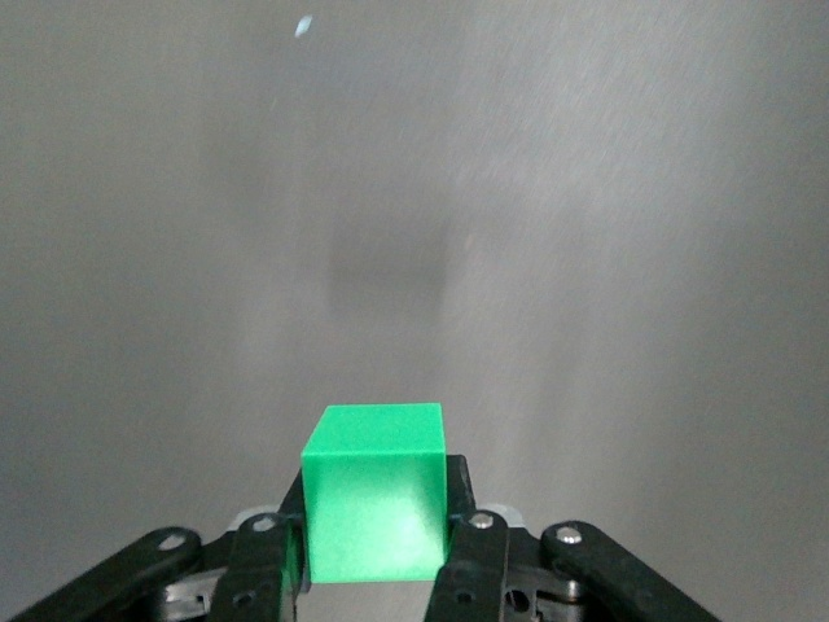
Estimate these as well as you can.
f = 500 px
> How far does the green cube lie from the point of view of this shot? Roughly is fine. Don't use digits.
twelve centimetres
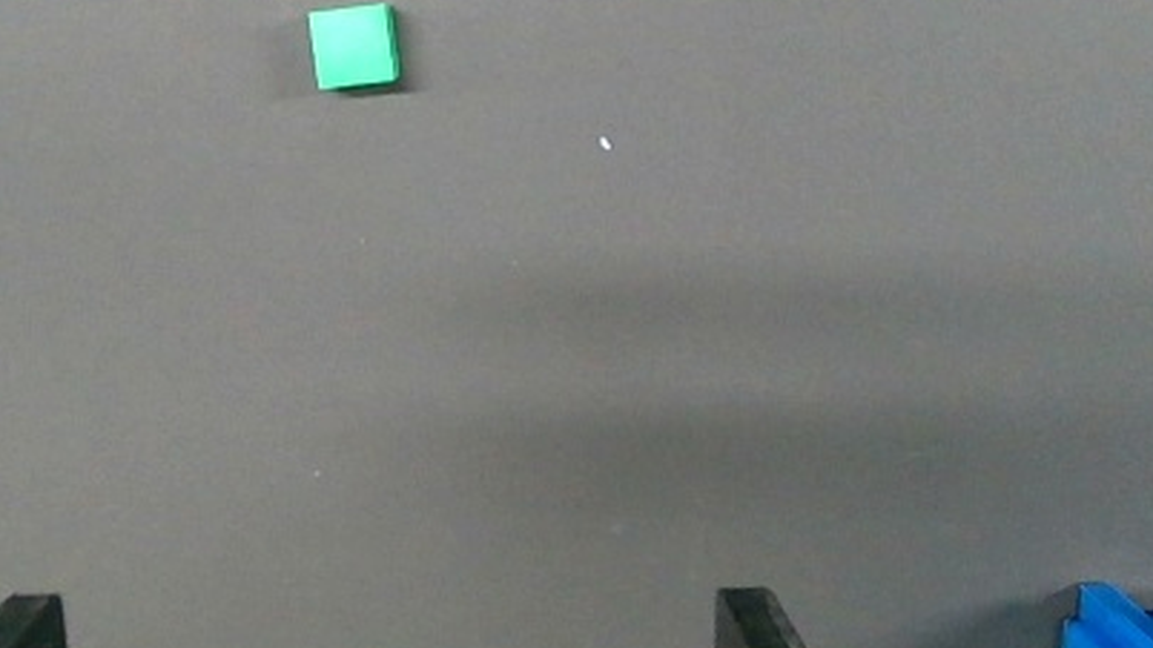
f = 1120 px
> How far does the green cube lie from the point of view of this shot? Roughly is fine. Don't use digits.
fifty-one centimetres
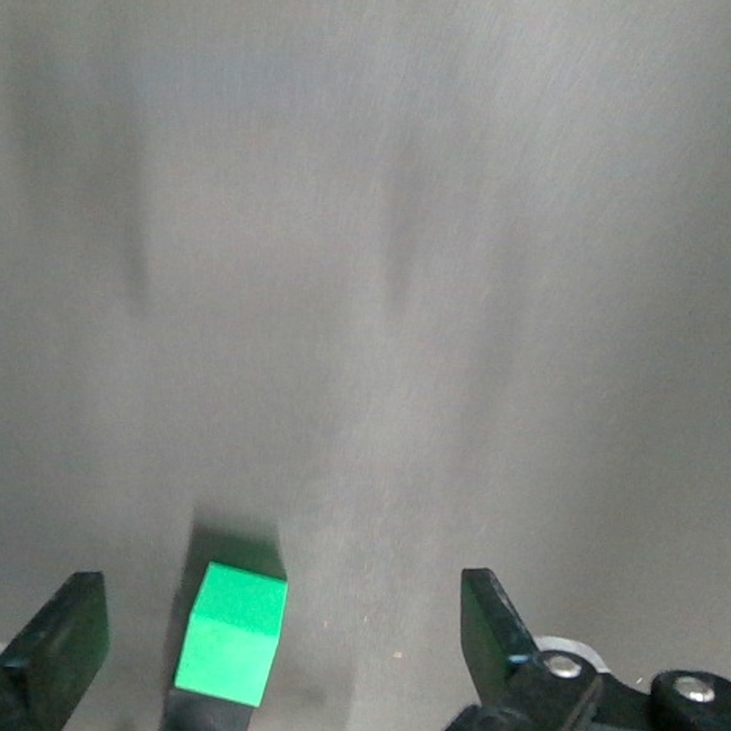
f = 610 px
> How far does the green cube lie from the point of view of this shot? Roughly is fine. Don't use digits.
twenty-three centimetres
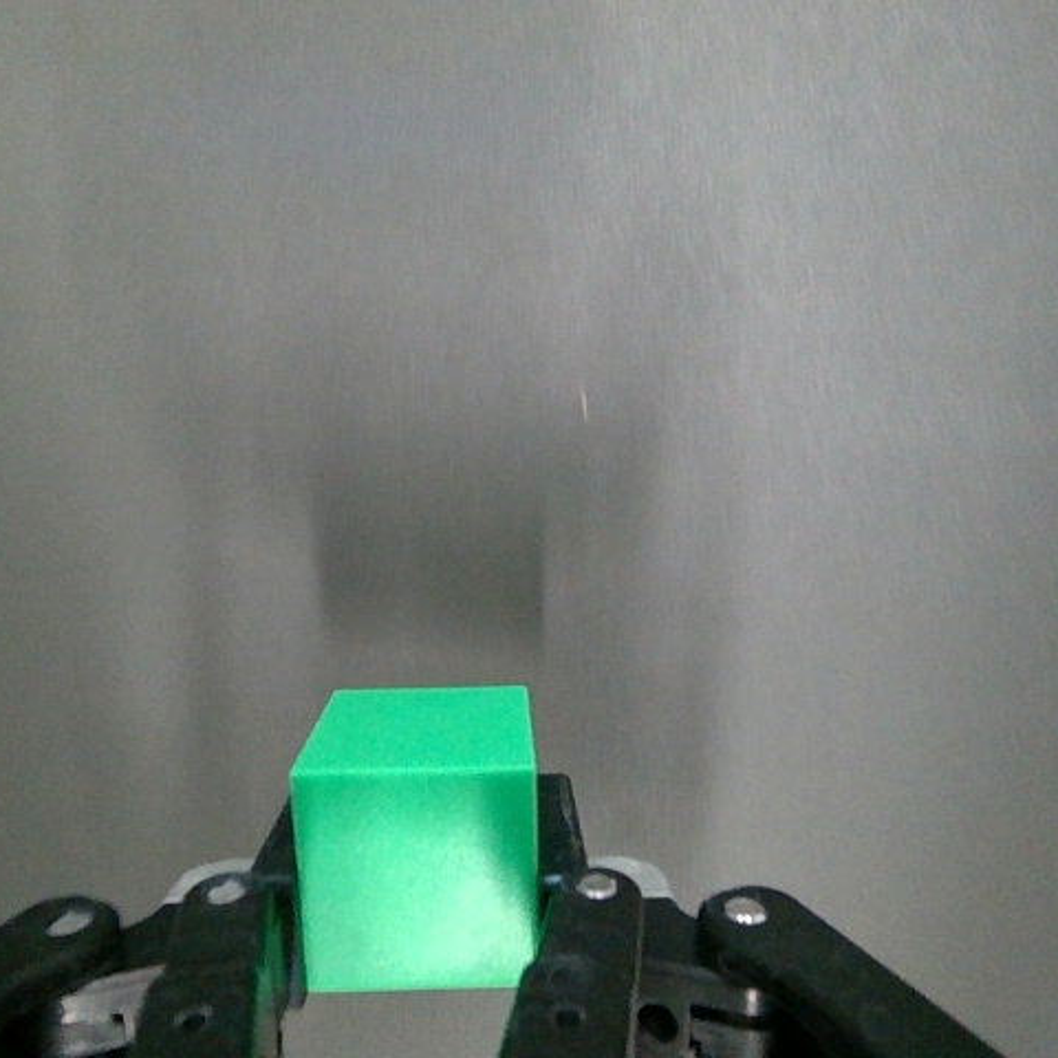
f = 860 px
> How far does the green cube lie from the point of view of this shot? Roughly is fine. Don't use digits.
thirteen centimetres
